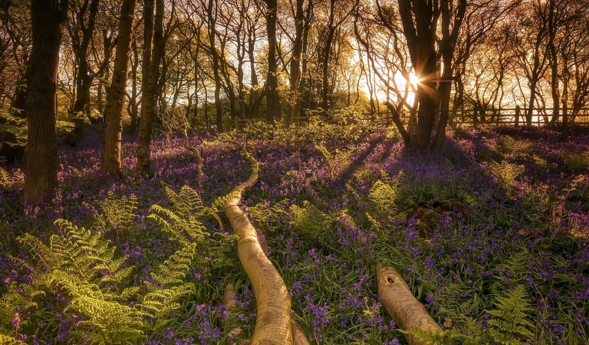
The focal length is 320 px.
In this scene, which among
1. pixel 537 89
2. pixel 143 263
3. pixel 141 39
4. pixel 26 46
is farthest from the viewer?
pixel 537 89

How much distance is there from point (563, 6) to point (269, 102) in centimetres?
1802

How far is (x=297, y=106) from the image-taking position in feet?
65.2

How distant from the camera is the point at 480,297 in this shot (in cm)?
331

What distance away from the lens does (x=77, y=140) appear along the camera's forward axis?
15453 millimetres

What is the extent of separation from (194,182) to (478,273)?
21.4 ft

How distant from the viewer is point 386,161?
891cm

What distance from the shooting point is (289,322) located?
2.40 meters

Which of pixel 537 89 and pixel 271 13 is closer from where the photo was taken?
pixel 271 13

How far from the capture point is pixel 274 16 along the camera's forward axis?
17.8m

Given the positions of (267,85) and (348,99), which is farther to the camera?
(348,99)

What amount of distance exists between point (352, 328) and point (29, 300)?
285 cm

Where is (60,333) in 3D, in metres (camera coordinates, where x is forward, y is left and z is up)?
(2.51, 1.86, -1.29)

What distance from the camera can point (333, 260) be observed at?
12.8ft

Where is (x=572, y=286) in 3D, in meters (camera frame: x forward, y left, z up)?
(3.33, -2.94, -1.20)

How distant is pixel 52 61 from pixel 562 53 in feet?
97.2

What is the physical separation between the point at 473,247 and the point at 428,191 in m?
2.22

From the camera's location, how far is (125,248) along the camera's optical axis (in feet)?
14.1

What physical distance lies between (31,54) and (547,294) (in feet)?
27.3

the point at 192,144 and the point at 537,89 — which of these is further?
the point at 537,89

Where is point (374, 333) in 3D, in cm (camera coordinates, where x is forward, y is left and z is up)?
(269, -68, -138)

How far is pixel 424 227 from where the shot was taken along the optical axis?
15.1 ft

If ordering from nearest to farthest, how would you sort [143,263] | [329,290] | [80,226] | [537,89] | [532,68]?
1. [329,290]
2. [143,263]
3. [80,226]
4. [532,68]
5. [537,89]
